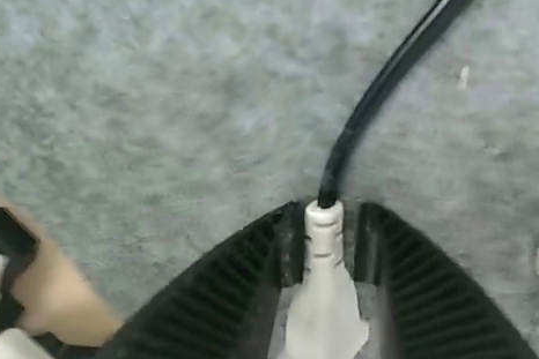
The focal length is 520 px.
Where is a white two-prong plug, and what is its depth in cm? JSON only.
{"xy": [320, 304], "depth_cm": 12.5}
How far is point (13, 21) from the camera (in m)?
0.115
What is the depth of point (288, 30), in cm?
11.0
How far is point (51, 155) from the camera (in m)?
0.132
